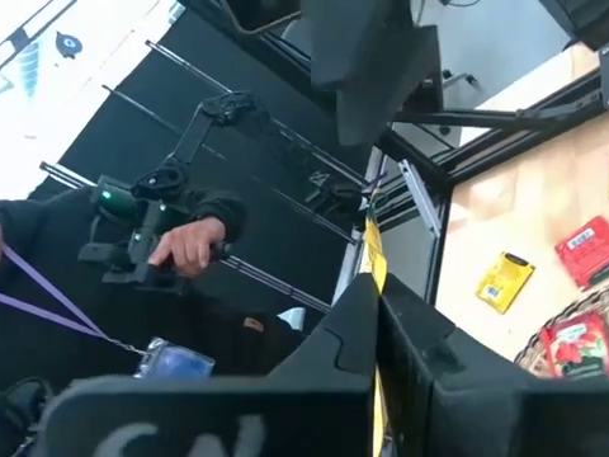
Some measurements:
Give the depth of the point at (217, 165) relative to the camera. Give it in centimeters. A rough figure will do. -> about 262cm
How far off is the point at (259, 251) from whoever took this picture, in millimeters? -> about 2568mm
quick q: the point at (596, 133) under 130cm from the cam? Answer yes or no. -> yes
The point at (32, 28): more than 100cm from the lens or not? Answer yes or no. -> yes
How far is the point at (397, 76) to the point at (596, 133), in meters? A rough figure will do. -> about 0.50m
